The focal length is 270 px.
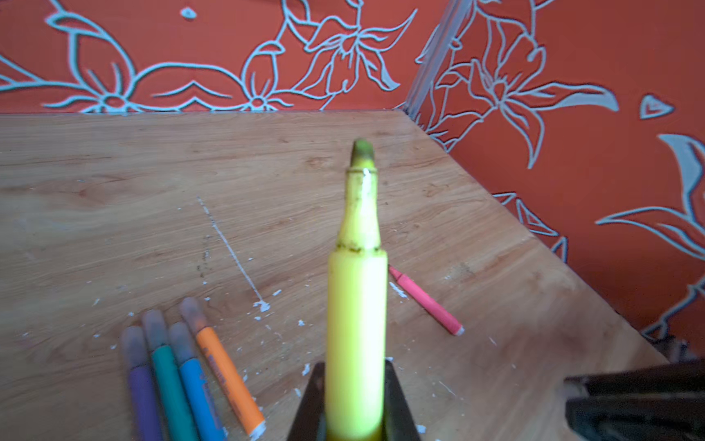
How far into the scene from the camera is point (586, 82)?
0.529 m

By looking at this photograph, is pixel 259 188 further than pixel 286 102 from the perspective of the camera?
No

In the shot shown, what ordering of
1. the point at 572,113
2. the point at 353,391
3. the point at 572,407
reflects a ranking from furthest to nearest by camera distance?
the point at 572,113 → the point at 572,407 → the point at 353,391

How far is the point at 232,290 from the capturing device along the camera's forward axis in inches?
11.84

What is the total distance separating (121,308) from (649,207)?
79.0cm

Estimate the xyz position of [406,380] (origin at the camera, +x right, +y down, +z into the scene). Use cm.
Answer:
(5.8, 16.1, 30.1)

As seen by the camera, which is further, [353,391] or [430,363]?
[430,363]

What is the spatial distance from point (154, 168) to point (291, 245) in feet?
0.705

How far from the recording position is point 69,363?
219 millimetres

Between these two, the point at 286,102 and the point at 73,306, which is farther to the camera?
the point at 286,102

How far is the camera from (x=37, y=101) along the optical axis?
38.0 cm

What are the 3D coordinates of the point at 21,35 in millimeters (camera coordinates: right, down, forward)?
(-414, -215, 334)

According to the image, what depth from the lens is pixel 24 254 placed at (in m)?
0.257

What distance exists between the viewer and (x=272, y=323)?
0.960ft

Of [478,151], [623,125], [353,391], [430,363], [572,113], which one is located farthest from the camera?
[478,151]

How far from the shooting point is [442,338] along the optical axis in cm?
34.9

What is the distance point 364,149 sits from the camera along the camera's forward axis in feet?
0.228

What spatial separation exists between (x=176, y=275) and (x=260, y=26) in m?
0.415

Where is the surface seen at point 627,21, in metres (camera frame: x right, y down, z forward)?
(0.462, -0.314, 0.472)

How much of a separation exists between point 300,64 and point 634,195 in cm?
67.2

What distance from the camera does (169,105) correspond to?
475 millimetres

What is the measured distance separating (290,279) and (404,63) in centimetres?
62.1

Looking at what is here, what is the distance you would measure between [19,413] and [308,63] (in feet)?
1.950
